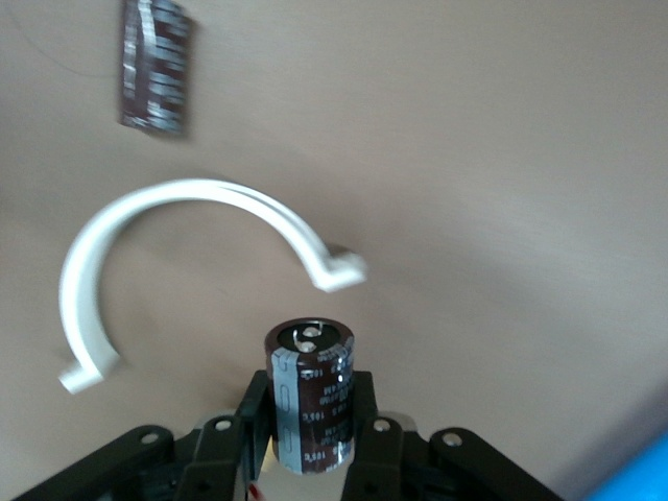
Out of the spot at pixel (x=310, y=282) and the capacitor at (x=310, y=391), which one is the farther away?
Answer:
The spot at pixel (x=310, y=282)
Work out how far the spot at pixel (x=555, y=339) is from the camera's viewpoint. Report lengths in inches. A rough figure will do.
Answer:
11 inches
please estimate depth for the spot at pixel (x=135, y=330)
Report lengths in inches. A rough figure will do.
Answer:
10 inches
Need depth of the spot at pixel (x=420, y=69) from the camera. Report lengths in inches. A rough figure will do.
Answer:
9 inches
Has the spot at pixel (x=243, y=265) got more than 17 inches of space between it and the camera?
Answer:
No
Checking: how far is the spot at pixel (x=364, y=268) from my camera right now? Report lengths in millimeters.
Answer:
261 millimeters
